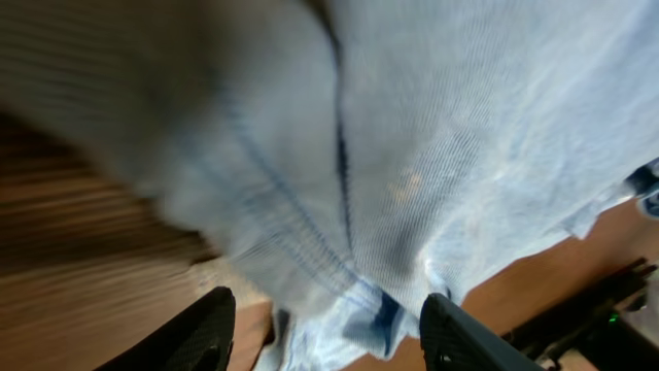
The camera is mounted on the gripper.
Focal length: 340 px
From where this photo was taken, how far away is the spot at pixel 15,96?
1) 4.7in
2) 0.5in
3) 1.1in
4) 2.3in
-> 4
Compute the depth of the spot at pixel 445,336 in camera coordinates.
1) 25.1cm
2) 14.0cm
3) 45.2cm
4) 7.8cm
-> 4
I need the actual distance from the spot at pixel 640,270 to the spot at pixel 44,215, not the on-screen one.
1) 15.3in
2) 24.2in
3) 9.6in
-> 2
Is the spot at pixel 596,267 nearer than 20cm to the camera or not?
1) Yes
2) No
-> 2
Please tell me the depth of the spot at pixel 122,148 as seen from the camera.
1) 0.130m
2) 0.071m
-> 2
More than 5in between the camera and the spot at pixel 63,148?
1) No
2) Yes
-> 1
